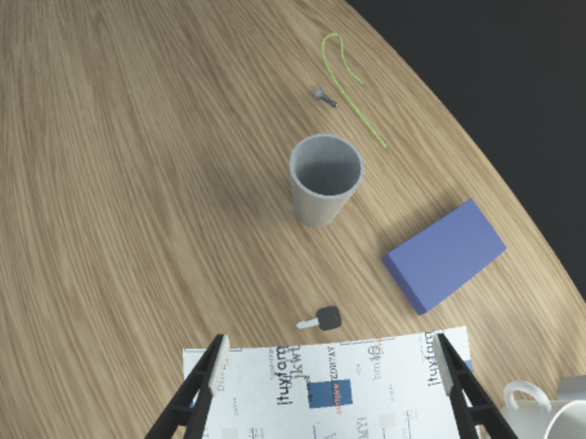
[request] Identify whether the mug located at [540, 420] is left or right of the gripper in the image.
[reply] The answer is right.
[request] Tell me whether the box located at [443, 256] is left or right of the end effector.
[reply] Looks like right.
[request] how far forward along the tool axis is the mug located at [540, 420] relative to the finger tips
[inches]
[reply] 2.6 in along the approach axis.
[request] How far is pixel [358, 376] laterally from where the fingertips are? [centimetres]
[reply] About 2.8 cm to the right, I think.
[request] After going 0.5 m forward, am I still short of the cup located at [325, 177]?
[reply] no
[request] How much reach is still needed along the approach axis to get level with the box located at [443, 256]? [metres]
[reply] Roughly 0.229 m.
